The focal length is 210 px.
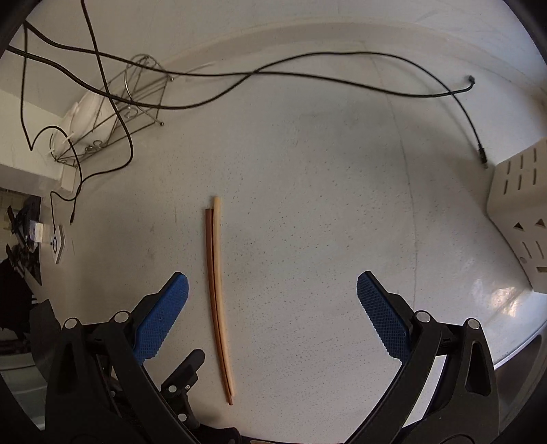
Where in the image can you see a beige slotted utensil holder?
[520,219]

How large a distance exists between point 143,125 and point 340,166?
300 millimetres

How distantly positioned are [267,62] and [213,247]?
24.4cm

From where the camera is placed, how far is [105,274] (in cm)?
25.9

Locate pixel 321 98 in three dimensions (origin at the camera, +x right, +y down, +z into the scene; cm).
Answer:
(5.6, -13.2, 20.4)

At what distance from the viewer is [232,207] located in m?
0.214

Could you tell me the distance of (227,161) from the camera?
221 mm

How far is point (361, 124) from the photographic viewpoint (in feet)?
0.624

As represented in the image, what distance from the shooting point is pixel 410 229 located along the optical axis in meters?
0.169

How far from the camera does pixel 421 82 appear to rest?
0.174 m

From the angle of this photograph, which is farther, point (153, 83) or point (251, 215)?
point (153, 83)

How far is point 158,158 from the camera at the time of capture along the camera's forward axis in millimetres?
249

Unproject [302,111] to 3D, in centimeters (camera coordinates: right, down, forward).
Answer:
(3.4, -11.4, 20.7)

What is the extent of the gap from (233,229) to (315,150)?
0.378ft

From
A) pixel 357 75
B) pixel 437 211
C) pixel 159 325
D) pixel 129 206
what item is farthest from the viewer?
pixel 129 206

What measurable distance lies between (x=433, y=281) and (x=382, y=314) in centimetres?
13.9

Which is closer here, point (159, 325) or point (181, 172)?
point (159, 325)

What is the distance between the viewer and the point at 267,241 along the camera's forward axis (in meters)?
0.201
